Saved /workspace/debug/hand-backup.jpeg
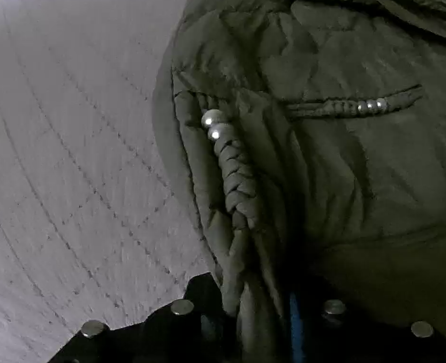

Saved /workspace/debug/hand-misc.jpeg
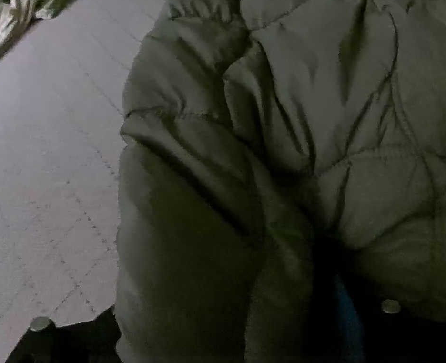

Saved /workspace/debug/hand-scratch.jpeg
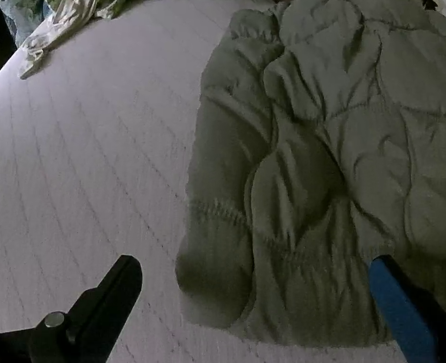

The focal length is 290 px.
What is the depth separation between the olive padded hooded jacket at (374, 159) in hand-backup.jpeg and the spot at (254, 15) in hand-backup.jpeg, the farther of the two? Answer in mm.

48 millimeters

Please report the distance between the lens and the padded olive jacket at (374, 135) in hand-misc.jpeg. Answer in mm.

95 millimeters

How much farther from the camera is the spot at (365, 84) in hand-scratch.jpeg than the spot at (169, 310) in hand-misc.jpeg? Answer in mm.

95 millimeters

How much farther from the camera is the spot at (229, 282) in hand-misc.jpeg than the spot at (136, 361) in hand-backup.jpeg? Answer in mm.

22 millimeters

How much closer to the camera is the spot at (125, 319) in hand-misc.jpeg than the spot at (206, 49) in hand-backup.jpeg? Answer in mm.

82 millimeters

